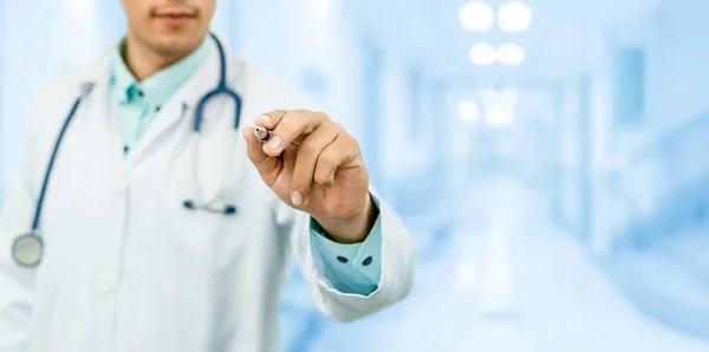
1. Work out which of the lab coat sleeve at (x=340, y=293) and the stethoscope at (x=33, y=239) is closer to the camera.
The lab coat sleeve.
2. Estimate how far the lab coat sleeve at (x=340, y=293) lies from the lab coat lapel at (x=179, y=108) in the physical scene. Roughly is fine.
0.4 m.
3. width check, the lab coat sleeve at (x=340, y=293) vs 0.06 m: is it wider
Yep.
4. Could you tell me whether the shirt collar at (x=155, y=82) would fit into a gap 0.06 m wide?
Nope.
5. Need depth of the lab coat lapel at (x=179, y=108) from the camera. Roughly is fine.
1.4 m.
